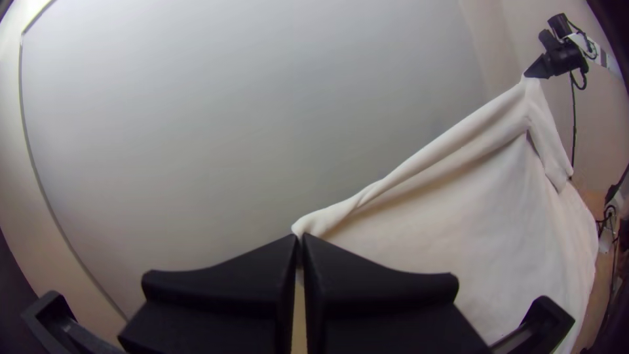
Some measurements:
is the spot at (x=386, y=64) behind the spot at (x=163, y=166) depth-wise yes
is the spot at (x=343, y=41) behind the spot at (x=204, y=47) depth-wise yes
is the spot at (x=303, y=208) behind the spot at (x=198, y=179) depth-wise yes
